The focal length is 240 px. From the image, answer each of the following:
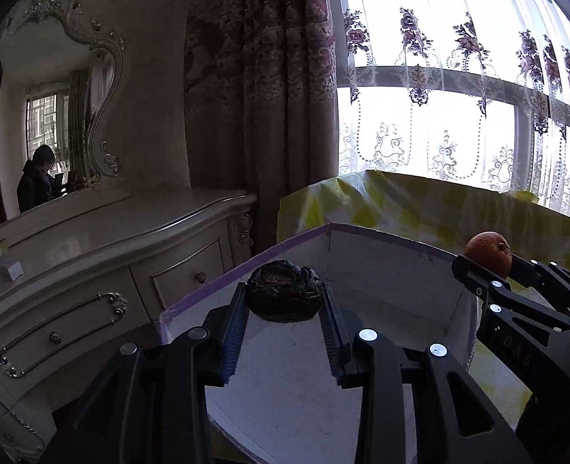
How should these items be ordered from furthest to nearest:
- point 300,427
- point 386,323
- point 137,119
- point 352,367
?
point 137,119
point 386,323
point 300,427
point 352,367

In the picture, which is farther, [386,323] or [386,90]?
[386,90]

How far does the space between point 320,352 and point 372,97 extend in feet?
2.207

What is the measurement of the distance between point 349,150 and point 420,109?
0.263 meters

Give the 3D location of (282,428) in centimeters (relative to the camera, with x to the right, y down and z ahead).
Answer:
(-0.2, 20.6, 18.4)

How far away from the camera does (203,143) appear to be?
79.9 cm

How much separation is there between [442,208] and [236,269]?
1.779ft

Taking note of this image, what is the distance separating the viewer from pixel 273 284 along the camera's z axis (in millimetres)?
111

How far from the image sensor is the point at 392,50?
50.4 centimetres

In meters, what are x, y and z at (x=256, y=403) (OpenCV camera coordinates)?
(-0.032, 0.194, 0.215)

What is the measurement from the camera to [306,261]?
37.0 centimetres

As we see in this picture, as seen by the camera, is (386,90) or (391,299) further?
(386,90)

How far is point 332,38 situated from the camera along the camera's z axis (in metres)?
0.451

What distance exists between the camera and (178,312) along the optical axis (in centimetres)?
21.2

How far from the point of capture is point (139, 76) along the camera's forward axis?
59.2 cm

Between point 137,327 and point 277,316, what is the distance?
0.478 meters

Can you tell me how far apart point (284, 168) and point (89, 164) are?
637 mm

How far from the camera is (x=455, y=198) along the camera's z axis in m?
0.495

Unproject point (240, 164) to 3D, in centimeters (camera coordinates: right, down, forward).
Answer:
(-14.0, -21.0, 71.1)

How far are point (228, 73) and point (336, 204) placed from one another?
1.797ft

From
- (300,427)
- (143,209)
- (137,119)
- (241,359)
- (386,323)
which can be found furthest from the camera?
(137,119)

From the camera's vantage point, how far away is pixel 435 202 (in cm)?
52.9
